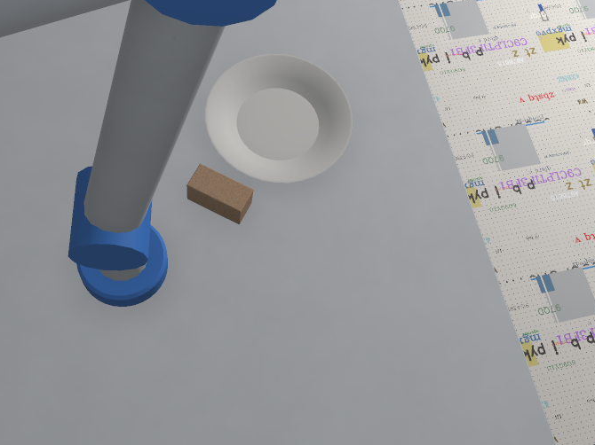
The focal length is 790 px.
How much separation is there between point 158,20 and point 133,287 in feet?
1.606

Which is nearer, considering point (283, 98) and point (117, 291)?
point (117, 291)

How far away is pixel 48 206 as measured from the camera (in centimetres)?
96.8

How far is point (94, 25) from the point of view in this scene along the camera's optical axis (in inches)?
42.37

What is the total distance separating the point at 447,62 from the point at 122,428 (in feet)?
4.267

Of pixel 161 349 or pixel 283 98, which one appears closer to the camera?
pixel 161 349

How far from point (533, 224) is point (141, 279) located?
109.0cm

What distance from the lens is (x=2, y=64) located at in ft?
3.403

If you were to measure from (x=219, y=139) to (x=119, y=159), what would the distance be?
383 mm

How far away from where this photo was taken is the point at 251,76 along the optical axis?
1058 millimetres

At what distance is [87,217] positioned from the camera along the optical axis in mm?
773

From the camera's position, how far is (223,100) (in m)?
1.037

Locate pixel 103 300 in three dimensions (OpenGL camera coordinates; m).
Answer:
(-0.225, -0.090, -0.913)

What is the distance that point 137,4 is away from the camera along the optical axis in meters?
0.477

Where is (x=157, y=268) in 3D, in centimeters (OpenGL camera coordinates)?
(-16.3, -5.3, -91.8)

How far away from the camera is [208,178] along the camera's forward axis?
3.152 ft

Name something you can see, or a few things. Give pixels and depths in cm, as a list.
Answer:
- plate (278,118): 104.8 cm
- box (219,193): 95.5 cm
